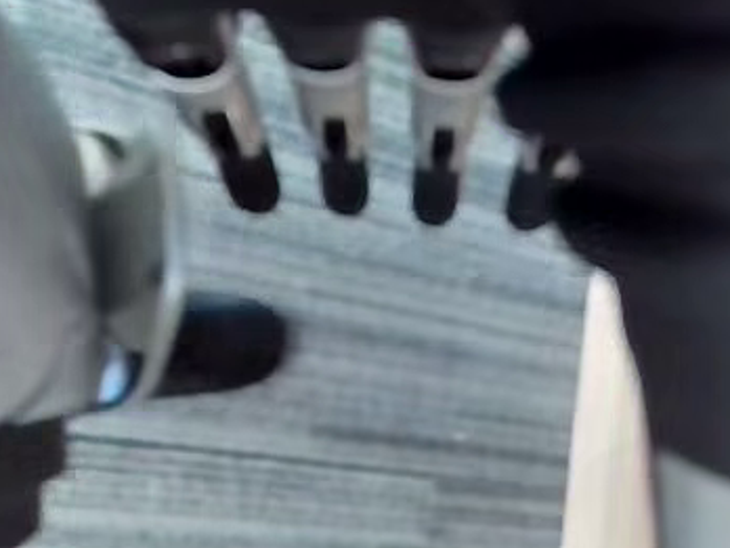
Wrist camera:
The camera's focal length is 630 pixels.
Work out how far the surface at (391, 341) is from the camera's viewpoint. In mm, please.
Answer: 458 millimetres from the camera.
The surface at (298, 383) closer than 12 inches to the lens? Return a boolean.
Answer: False
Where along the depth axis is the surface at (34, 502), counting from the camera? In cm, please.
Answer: 13.9 centimetres, roughly.
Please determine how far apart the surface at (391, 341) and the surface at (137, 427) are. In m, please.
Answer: My estimate is 0.175 metres.
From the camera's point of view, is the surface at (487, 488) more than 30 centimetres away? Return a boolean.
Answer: True
